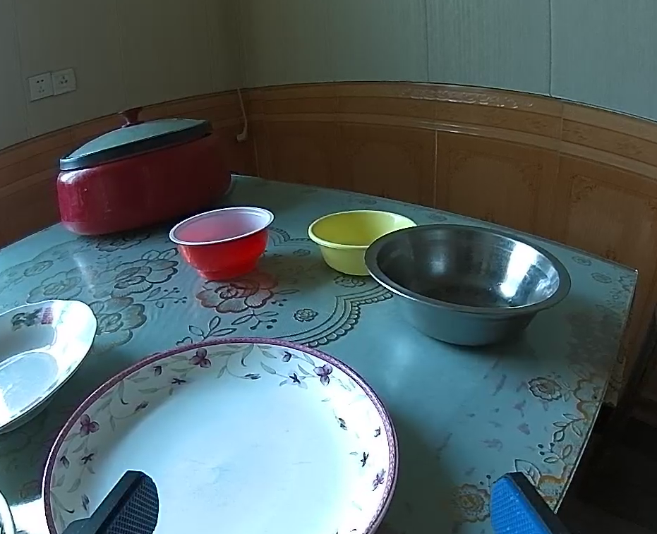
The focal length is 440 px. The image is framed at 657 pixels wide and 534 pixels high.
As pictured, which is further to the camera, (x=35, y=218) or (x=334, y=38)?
(x=334, y=38)

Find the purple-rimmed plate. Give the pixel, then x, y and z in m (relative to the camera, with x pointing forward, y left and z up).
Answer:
[220, 477], at (0.216, 0.061, -0.116)

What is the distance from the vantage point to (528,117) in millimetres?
1104

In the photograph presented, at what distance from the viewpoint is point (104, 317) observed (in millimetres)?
416

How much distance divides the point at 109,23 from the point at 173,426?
158.2cm

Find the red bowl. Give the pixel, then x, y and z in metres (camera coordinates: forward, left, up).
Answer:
(224,241), at (0.428, 0.104, 0.027)

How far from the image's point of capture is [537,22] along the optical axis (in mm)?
949

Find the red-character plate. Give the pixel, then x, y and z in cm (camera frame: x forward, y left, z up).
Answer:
(5,368), at (32.1, 30.6, -8.0)

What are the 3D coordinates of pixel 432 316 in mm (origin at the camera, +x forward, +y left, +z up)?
(307, -75, -34)

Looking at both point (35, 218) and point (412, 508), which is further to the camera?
point (35, 218)

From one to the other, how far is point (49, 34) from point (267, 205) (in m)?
1.16

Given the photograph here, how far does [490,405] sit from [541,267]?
14.4 cm

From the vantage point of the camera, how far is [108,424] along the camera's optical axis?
24.5 centimetres

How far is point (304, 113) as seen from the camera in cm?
164.0

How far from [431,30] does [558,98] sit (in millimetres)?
429

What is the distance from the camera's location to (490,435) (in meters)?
0.25

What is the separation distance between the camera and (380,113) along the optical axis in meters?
1.43

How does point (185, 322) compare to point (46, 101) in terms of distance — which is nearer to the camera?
point (185, 322)

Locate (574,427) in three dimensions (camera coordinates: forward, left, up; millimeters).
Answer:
(245, -168, -101)

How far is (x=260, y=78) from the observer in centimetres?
169.9
